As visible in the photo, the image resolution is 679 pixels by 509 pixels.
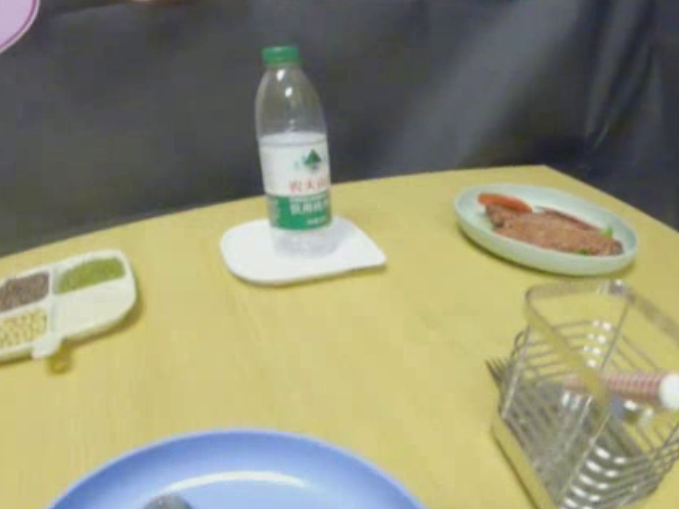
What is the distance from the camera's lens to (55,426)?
296 millimetres

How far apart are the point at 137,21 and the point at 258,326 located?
50.9 centimetres

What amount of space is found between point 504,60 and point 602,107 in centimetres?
23.9

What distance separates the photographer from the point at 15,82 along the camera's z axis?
1.894ft

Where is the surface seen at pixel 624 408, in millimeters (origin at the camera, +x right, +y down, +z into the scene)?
(120, 61, 187)

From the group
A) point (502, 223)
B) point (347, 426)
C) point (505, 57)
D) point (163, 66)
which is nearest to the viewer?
point (347, 426)

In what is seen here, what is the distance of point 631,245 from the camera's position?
1.705 ft

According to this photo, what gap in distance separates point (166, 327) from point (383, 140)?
516 millimetres

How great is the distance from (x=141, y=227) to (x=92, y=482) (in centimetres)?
47.6

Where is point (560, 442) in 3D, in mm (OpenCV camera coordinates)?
(110, 93, 224)

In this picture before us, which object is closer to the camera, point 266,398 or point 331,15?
point 266,398

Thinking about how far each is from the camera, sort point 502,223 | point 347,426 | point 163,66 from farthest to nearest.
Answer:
point 163,66, point 502,223, point 347,426

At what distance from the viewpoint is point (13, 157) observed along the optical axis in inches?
24.28

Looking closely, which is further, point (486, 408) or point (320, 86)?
point (320, 86)

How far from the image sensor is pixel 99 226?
2.311ft

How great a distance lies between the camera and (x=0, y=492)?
0.773ft

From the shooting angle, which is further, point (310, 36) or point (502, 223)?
point (310, 36)

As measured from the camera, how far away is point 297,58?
0.438 m

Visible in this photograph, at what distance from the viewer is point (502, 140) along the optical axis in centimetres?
85.8

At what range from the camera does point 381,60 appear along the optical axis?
74.0 cm

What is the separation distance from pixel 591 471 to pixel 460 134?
716 mm

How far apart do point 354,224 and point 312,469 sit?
1.206 feet

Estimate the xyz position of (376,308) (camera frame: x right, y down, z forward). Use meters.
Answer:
(0.031, 0.050, 0.433)
